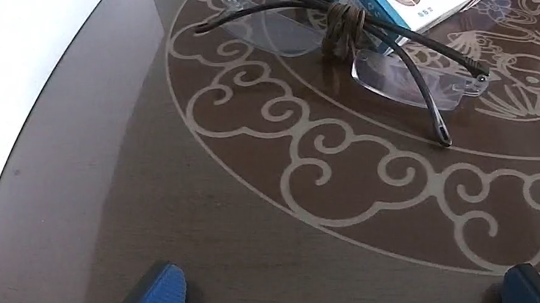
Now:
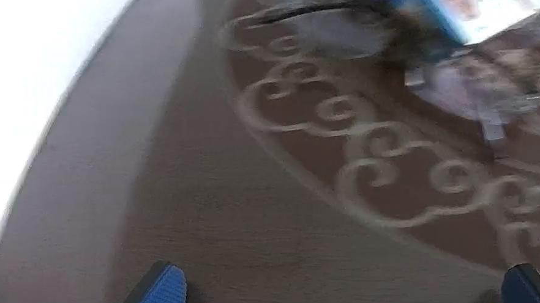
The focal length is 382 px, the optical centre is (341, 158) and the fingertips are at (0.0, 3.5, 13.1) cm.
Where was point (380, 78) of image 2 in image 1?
[324, 75]
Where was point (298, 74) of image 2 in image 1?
[242, 78]
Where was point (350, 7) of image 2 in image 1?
[293, 5]
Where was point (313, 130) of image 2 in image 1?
[256, 133]
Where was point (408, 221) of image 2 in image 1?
[353, 219]
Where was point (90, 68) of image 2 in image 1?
[49, 87]
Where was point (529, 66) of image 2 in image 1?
[483, 47]
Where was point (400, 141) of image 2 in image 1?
[345, 136]
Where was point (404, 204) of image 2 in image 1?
[348, 202]
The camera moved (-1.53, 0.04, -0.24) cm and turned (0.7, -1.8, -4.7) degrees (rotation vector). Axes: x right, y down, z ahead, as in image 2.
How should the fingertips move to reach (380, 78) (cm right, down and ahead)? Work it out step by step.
Match in image 1: (324, 75)
Lens distortion: small
With the camera's turn undone = (324, 75) rotated by (-0.7, 1.8, 4.7) degrees = (343, 79)
Disparity in x = 343 - 380 = -37 px
Pixels from centre = 343 - 341 = 2 px
Depth = (focal length * move right - pixels from centre * move ahead) / disparity = (382 * (-1.53) - 2 * (-0.24)) / (-37) = (-584.46 - (-0.48)) / (-37) = -583.98 / (-37) = 15.8 cm
Right of the camera = (x - centre x) * depth / focal length = (380 - 341) * 15.8 / 382 = 1.6 cm
Down from the camera = (y - centre y) * depth / focal length = (78 - 158) * 15.8 / 382 = -3.3 cm
From the fingertips = (right, down, depth) - fingertips = (1.6, -3.3, 15.8) - (0.0, 3.5, 13.1) = (1.6, -6.8, 2.7) cm
Would closing now pinch that exact spot? no
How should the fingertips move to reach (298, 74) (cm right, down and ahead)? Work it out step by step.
Match in image 1: (242, 78)
Lens distortion: too large to triangulate
Depth ≈ 15.9 cm
Right of the camera = (x - centre x) * depth / focal length = (298 - 341) * 15.9 / 382 = -1.8 cm
Down from the camera = (y - centre y) * depth / focal length = (74 - 158) * 15.9 / 382 = -3.5 cm
From the fingertips = (right, down, depth) - fingertips = (-1.8, -3.5, 15.9) - (0.0, 3.5, 13.1) = (-1.8, -7.0, 2.8) cm
Would closing now pinch that exact spot? no
